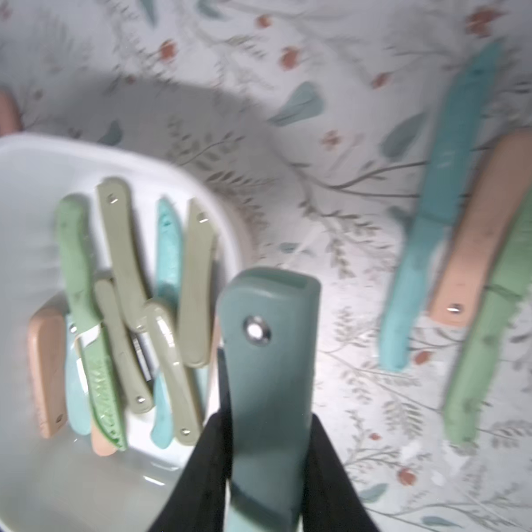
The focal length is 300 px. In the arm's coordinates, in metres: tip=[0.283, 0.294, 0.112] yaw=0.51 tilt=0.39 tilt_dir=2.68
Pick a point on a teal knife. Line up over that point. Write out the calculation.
Teal knife: pixel (435, 207)
Where the gripper would land: (271, 431)
Gap right in the image ≈ 0.069 m
Gap up in the image ≈ 0.068 m
Image right, in the arm's axes = (cos(yaw), sin(yaw)) = (cos(0.51), sin(0.51)) = (0.873, 0.488)
Image up, in the arm's axes = (-sin(yaw), cos(yaw)) = (-0.488, 0.873)
Move = gap right * image right + gap up * image up = 0.069 * (0.873, 0.488) + 0.068 * (-0.488, 0.873) = (0.027, 0.093) m
Target = tip + move = (0.283, 0.294) + (0.027, 0.093) = (0.310, 0.387) m
Distance to move = sqrt(0.027^2 + 0.093^2) = 0.097 m
Already lined up (within 0.02 m)? 0.097 >= 0.02, so no
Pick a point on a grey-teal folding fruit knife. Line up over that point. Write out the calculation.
Grey-teal folding fruit knife: pixel (270, 350)
Where the gripper would land: (271, 431)
Gap right in the image ≈ 0.003 m
Gap up in the image ≈ 0.035 m
Image right, in the arm's axes = (cos(yaw), sin(yaw)) = (cos(0.51), sin(0.51)) = (0.873, 0.488)
Image up, in the arm's axes = (-sin(yaw), cos(yaw)) = (-0.488, 0.873)
Move = gap right * image right + gap up * image up = 0.003 * (0.873, 0.488) + 0.035 * (-0.488, 0.873) = (-0.014, 0.032) m
Target = tip + move = (0.283, 0.294) + (-0.014, 0.032) = (0.269, 0.326) m
Distance to move = sqrt((-0.014)^2 + 0.032^2) = 0.035 m
Already lined up (within 0.02 m)? 0.035 >= 0.02, so no
